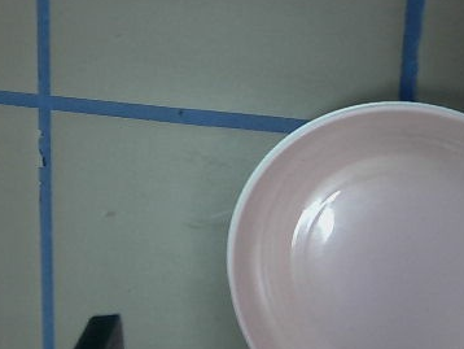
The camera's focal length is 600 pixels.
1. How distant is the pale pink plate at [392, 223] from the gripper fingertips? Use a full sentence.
Right now, the pale pink plate at [392, 223] is 20.7 cm from the gripper tips.
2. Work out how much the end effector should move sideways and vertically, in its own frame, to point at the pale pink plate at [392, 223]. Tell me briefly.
Go 6.8 cm right and 3.1 cm down.
